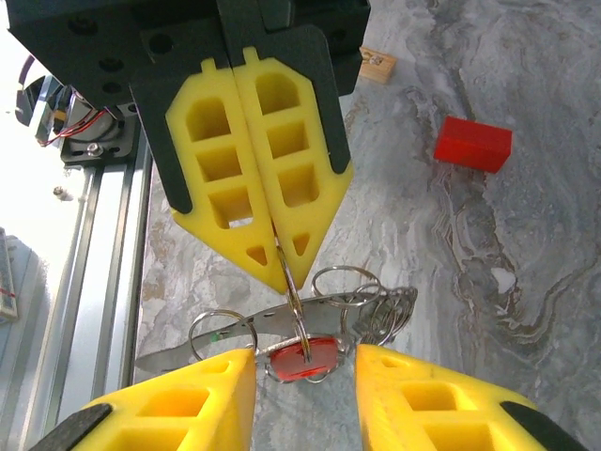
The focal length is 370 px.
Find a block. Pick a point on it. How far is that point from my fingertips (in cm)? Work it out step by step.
Where the fingertips would meet: pixel (305, 364), depth ~ 9.3 cm
Block: pixel (472, 145), depth ~ 32.3 cm
Ahead = object depth - fingertip depth = 32.3 - 9.3 = 23.0 cm
Right of the fingertips ~ 15.0 cm
Down from the fingertips ~ -10.7 cm
Straight-line distance = sqrt(ahead**2 + right**2 + down**2) = sqrt(23.0**2 + 15.0**2 + (-10.7)**2) = 29.5 cm
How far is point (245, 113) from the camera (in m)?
0.096
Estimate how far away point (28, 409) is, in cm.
25.4
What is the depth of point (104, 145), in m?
0.356
